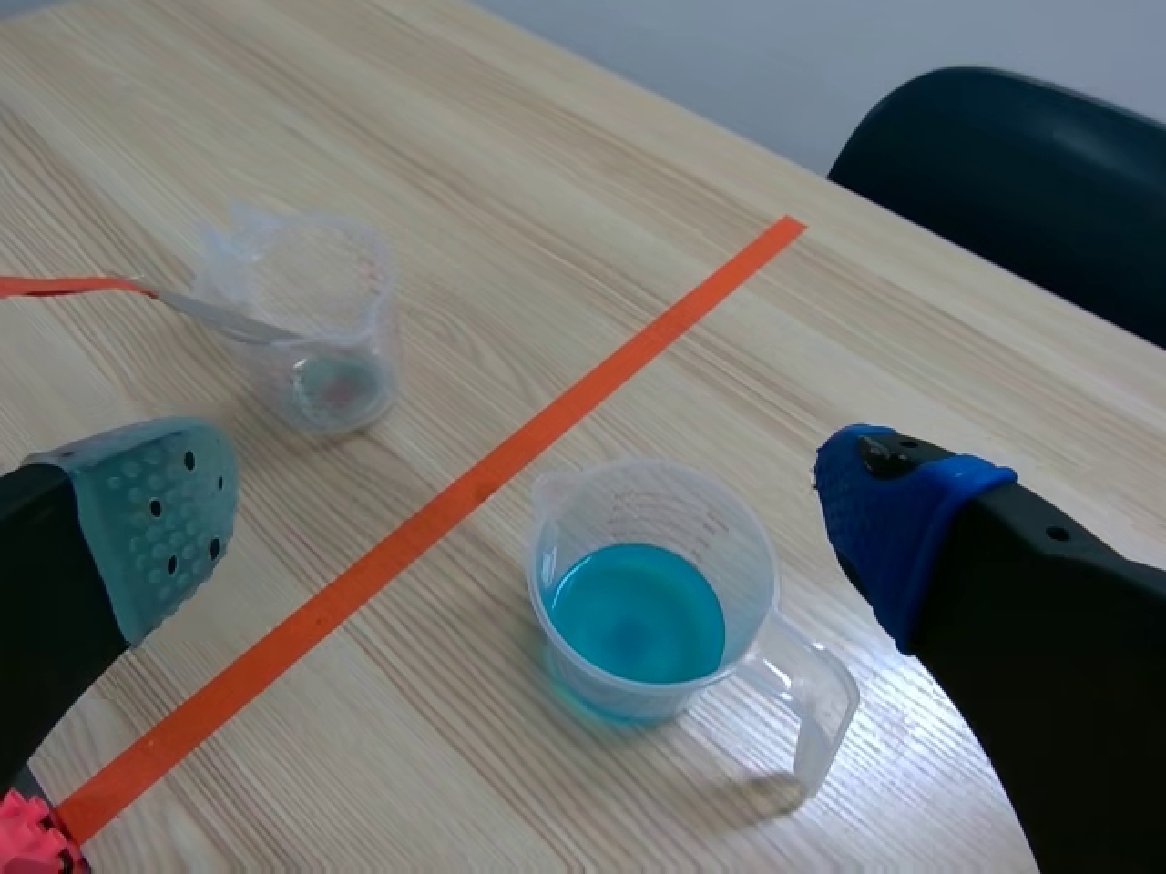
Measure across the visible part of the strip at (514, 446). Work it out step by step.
Physical size ≈ 53.3 cm
Endpoints: (67, 827), (785, 217)
Size in pixels = √((785 - 67)² + (827 - 217)²) = 942 px
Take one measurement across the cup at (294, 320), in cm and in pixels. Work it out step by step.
Physical size ≈ 11.0 cm
Endpoints: (294, 215), (294, 426)
Size in pixels = 426 - 215 = 211 px
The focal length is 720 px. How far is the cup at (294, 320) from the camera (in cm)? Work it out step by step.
Distance = focal length × physical size / size in pixels = 720 × 11.0 / 211 = 37.5 cm
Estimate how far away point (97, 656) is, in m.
0.088
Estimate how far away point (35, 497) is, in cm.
7.8
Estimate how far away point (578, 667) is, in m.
0.255
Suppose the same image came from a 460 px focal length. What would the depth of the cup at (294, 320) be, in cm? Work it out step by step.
Distance = focal length × physical size / size in pixels = 460 × 11.0 / 211 = 24.0 cm
